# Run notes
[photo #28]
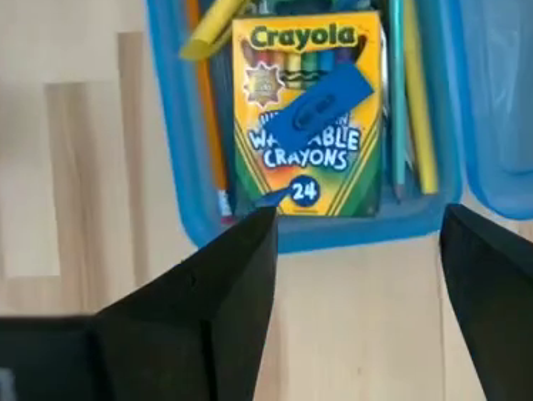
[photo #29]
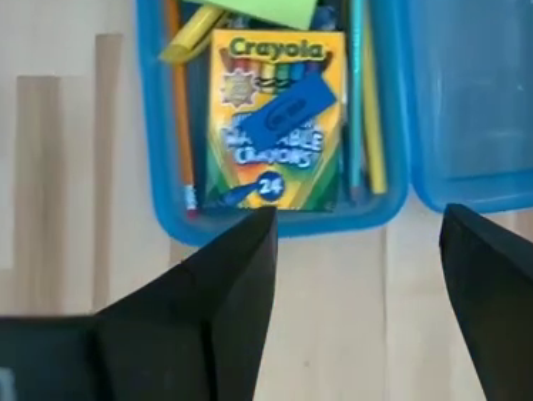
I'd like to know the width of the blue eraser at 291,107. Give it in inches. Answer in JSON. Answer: {"value_in": 0.7}
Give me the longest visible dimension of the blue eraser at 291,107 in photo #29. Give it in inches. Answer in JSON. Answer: {"value_in": 2.0}
